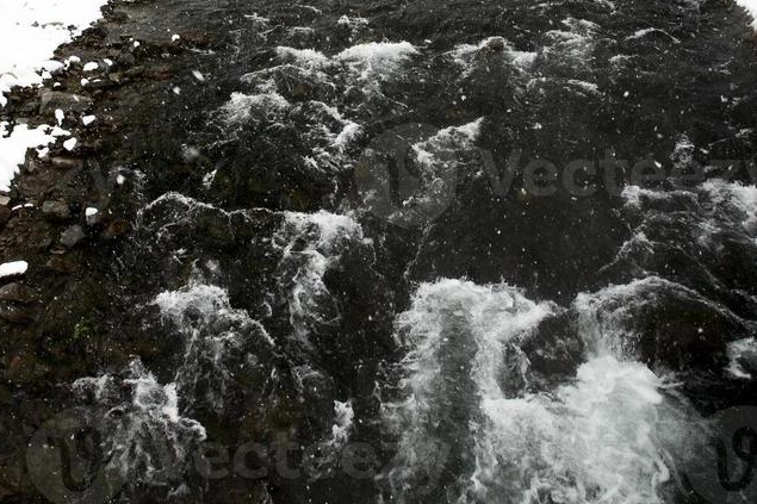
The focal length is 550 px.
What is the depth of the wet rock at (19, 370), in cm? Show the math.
Endpoints: (22, 348), (21, 387)
Actual span ≈ 35.7 cm
Span in pixels = √((22 − 21)² + (387 − 348)²) = 39 px
Depth = focal length × actual span ÷ span in pixels = 550 × 35.7 ÷ 39 = 503.5 cm
